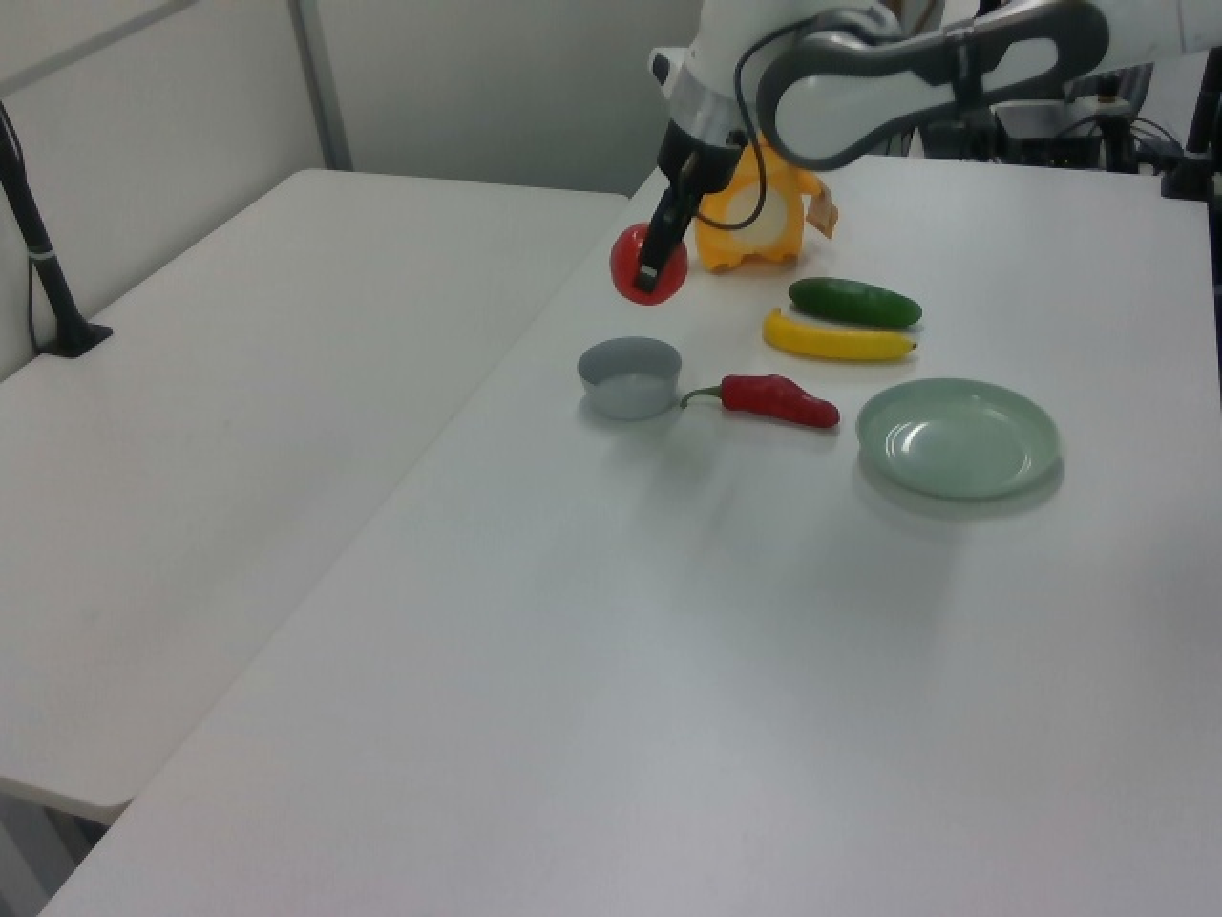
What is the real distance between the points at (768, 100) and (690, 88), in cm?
12.2
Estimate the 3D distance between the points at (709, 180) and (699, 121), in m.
0.063
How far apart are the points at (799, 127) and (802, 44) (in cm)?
6.5
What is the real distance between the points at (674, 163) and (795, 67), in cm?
19.7
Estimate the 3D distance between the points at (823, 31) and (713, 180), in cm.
18.9
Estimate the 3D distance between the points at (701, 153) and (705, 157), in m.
0.005
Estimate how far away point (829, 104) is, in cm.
89.0
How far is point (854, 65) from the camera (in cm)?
88.1
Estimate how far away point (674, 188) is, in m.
1.085
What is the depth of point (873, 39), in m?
0.928
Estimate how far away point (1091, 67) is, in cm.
85.6
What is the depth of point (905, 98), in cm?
88.2
